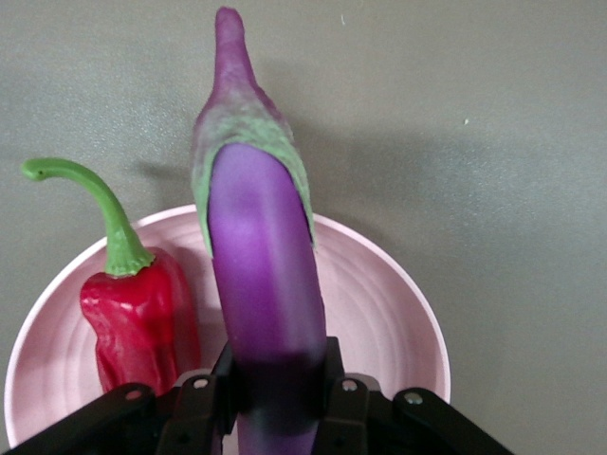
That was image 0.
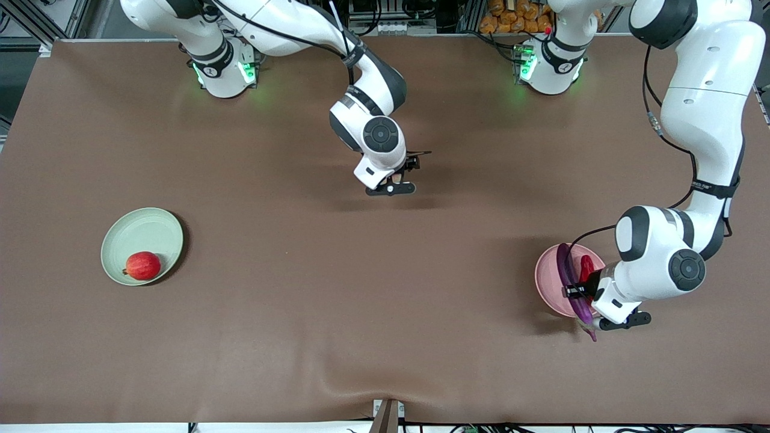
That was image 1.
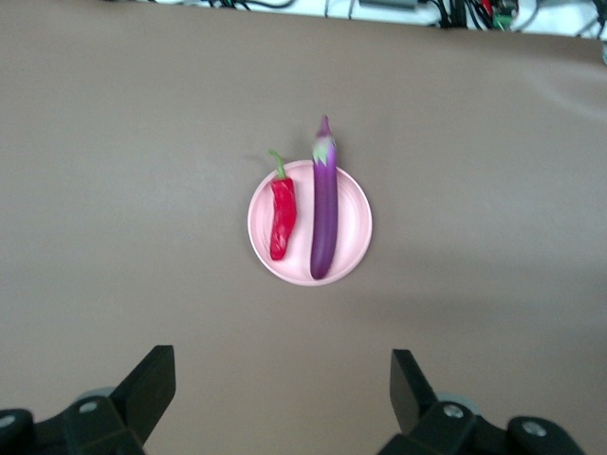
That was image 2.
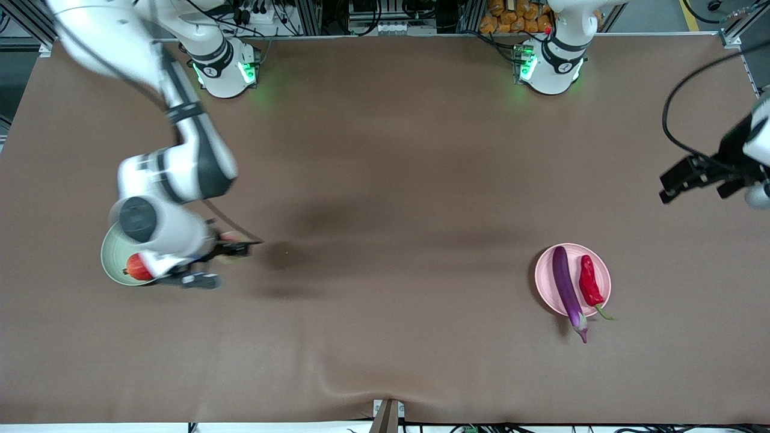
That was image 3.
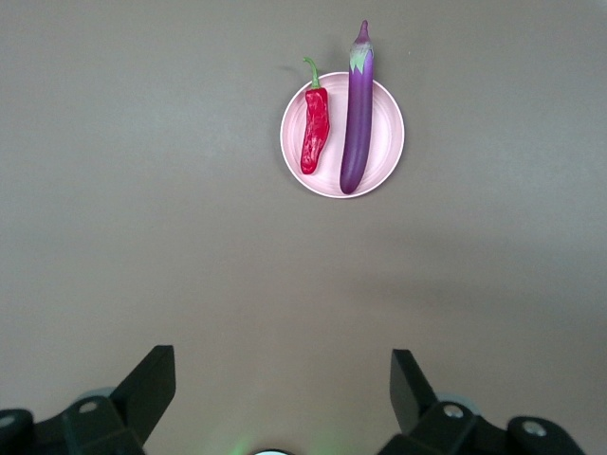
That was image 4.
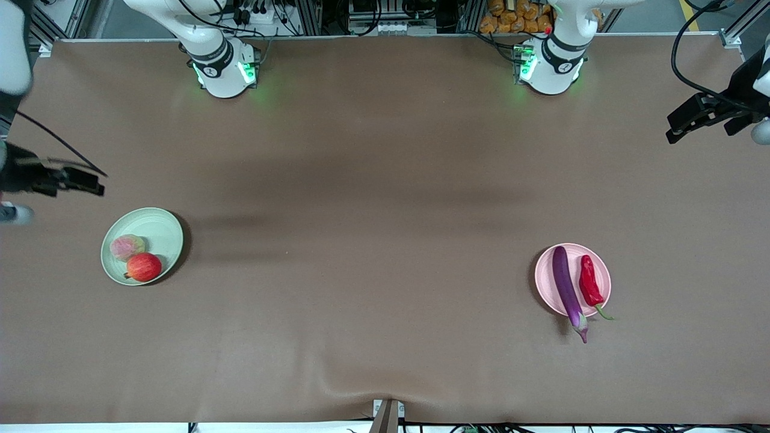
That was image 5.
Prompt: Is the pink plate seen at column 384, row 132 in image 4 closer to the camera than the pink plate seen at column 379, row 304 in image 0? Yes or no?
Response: No.

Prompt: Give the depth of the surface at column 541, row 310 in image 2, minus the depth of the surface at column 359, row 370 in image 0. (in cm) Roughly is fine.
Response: 42

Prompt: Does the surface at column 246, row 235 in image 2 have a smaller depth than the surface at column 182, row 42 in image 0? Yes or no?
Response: No.

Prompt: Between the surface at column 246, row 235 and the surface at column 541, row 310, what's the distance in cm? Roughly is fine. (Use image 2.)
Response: 51

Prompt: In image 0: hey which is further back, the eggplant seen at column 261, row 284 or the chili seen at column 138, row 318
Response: chili

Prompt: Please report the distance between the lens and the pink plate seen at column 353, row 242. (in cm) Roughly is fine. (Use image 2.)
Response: 61

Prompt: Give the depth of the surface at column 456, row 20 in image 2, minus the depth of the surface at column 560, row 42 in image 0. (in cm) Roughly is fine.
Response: 43

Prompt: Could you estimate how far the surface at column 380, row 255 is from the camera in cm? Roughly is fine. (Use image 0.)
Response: 16

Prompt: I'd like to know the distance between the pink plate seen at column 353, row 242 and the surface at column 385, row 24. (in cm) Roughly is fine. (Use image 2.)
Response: 37

